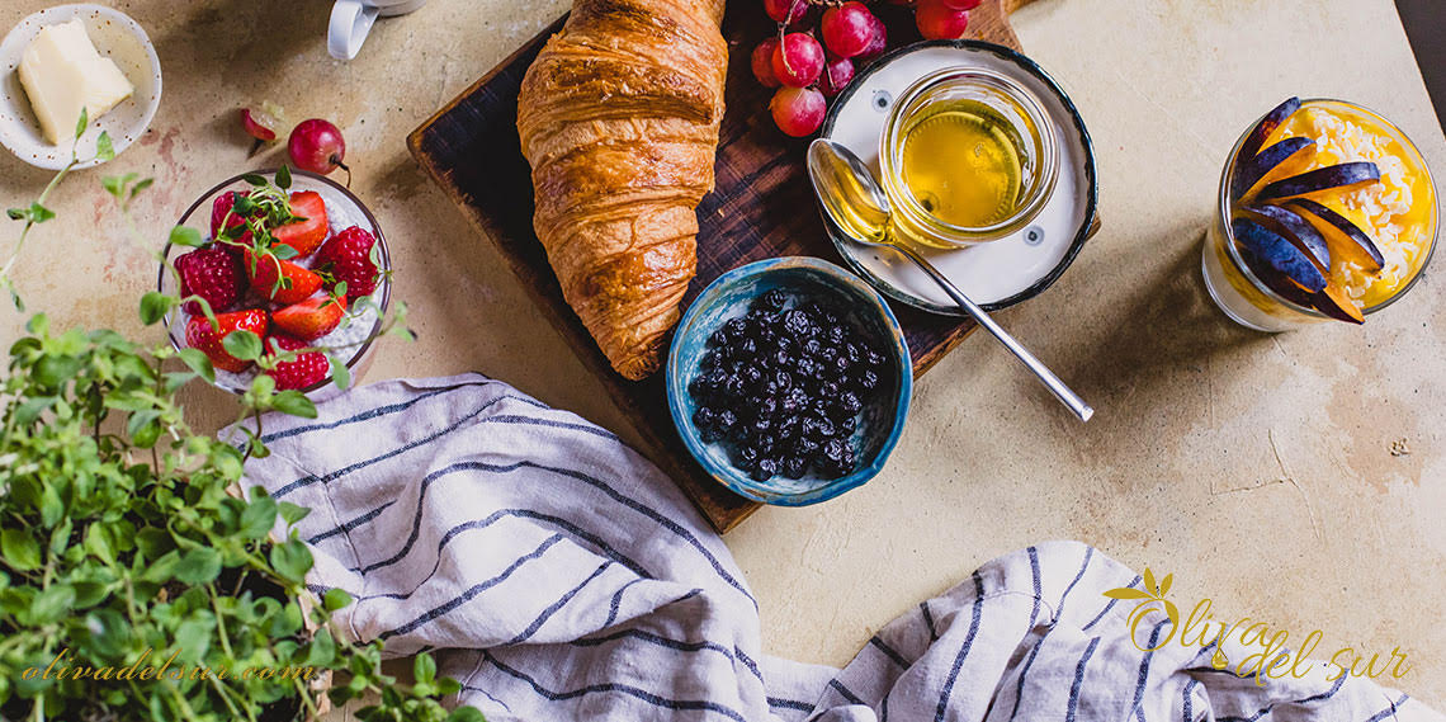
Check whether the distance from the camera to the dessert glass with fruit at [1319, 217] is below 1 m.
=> Yep.
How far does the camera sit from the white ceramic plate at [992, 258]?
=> 0.520 m.
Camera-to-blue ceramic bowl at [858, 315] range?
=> 0.513 m.
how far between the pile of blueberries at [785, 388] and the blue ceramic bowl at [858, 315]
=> 0.044 m.
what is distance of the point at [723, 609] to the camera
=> 0.505 m.
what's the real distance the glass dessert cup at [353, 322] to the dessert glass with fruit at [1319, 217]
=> 0.349 m.
